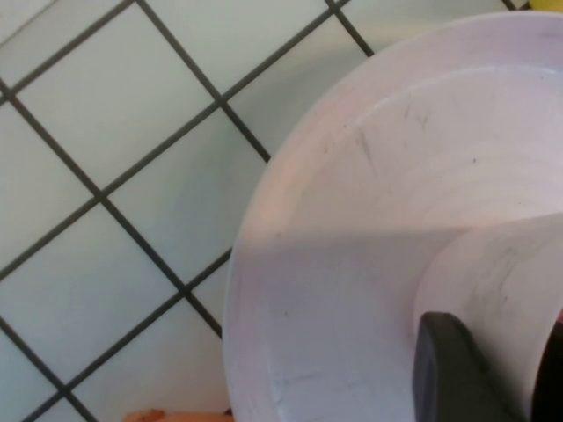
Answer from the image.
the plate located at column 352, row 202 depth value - 0.205 m
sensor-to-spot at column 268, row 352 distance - 0.201 m
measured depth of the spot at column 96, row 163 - 0.203 m
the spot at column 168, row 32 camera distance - 0.206 m
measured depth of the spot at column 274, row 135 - 0.206 m
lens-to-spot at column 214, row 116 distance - 0.206 m
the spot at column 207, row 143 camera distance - 0.206 m
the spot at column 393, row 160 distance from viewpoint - 0.204 m
